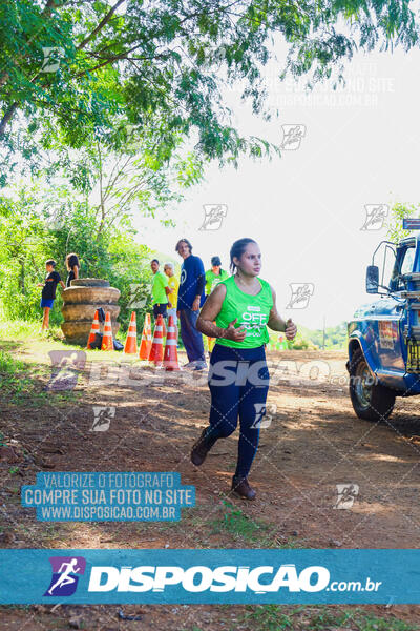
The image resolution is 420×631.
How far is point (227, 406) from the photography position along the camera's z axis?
452cm

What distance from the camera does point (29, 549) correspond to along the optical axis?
3467 mm

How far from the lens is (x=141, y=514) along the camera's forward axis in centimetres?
420

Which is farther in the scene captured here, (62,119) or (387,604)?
(62,119)

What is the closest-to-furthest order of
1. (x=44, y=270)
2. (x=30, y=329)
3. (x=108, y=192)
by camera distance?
(x=30, y=329), (x=44, y=270), (x=108, y=192)

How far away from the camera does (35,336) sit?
14.8 metres

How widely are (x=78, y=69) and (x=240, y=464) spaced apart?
6.15 m

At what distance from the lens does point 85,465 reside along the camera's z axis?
531 cm

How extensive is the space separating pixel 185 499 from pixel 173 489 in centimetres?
22

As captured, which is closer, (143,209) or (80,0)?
(80,0)

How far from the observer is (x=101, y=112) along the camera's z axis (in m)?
8.18

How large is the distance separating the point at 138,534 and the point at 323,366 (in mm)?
10903

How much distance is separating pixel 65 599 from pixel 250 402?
6.55 feet

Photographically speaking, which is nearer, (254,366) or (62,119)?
(254,366)

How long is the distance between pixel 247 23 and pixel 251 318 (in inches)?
286

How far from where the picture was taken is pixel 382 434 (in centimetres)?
721

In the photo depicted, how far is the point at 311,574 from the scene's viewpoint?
3328 mm

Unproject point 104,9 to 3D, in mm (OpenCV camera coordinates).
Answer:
(-1689, -4882, 10273)

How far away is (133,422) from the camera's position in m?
7.17

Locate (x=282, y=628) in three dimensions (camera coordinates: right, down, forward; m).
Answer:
(0.32, 1.37, 2.81)

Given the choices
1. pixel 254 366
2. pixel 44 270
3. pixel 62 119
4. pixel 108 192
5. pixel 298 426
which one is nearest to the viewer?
pixel 254 366

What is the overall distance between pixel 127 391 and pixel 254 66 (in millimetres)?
5459

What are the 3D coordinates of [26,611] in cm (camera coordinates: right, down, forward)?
(-81, 130, 282)
